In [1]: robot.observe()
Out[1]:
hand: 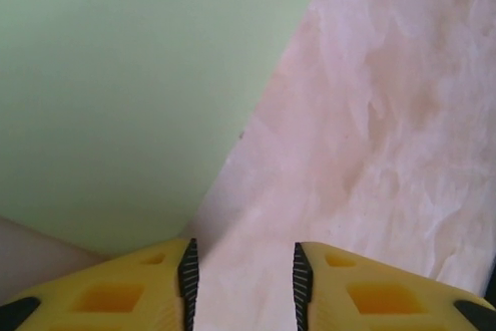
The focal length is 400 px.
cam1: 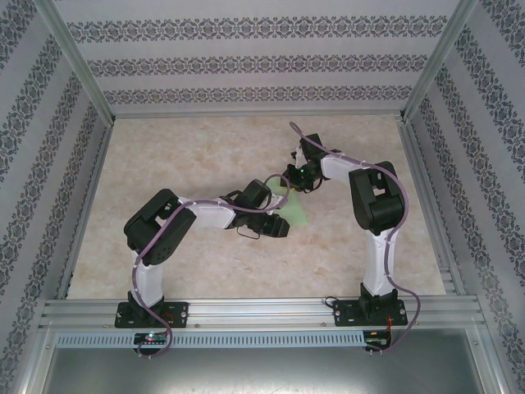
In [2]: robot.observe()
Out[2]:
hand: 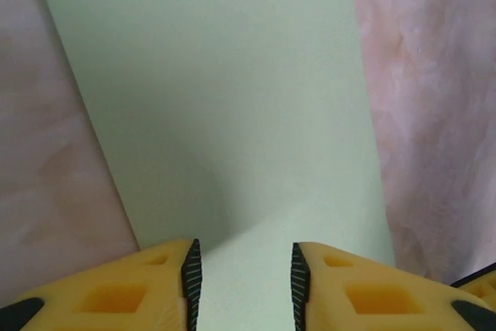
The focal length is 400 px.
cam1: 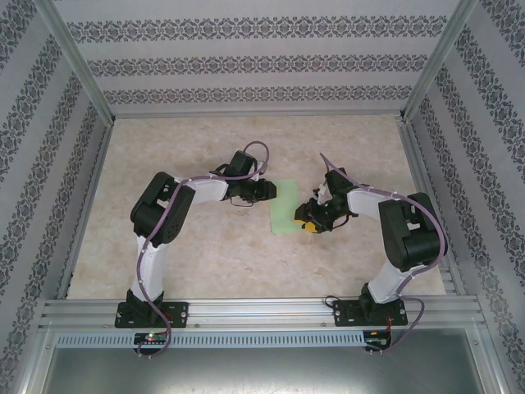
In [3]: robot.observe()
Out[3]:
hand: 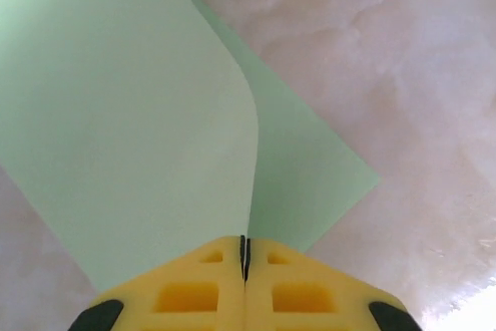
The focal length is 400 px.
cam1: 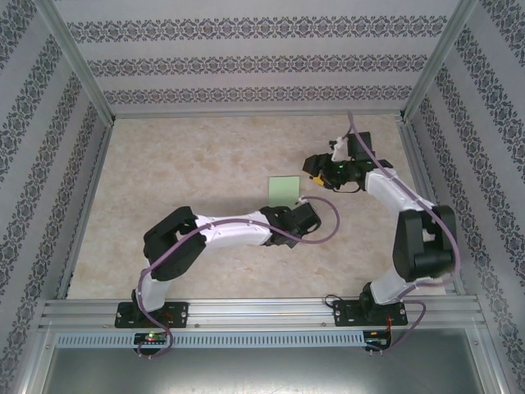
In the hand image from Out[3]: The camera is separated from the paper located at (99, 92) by 15.2 cm.
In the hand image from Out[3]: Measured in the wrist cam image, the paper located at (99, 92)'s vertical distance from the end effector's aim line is 1.3 cm up.
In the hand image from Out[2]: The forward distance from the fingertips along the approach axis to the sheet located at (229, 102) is 2.5 cm.
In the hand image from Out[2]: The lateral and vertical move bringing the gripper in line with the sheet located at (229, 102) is 0.4 cm to the left and 2.9 cm up.
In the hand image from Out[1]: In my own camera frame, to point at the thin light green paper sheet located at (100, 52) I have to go up.
